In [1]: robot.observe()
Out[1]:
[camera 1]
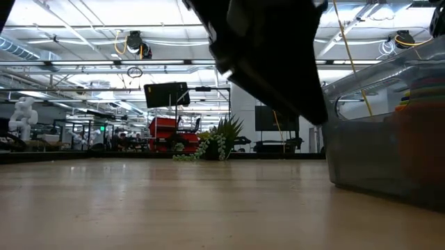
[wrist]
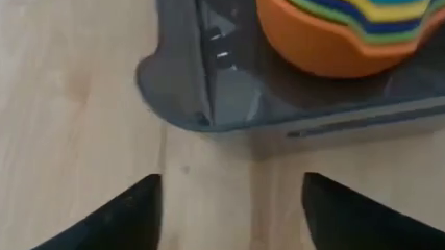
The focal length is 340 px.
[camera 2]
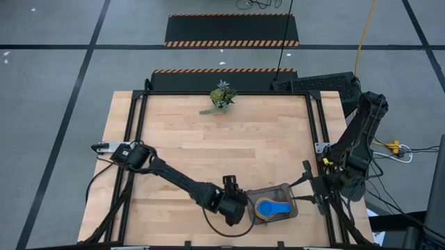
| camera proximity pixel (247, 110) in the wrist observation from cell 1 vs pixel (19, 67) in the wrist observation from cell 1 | Pixel (247, 110) in the wrist observation from cell 1 |
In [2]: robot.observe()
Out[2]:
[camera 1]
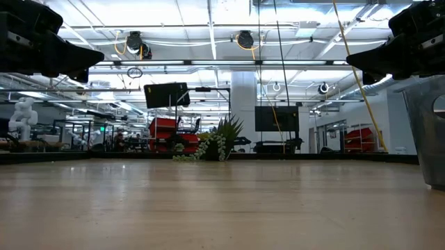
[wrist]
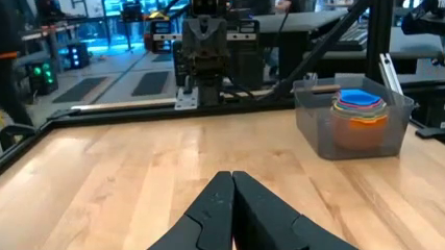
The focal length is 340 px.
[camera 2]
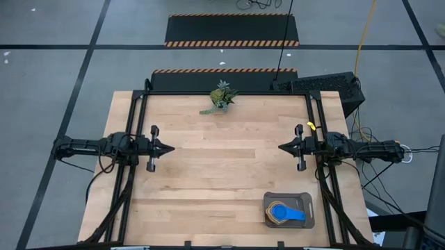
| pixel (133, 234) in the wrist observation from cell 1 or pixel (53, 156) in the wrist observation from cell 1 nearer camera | Pixel (133, 234) in the wrist observation from cell 1 |
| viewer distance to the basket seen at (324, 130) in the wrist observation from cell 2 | 517 millimetres |
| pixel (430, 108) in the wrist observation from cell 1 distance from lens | 162 millimetres |
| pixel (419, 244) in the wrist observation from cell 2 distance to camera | 344 millimetres |
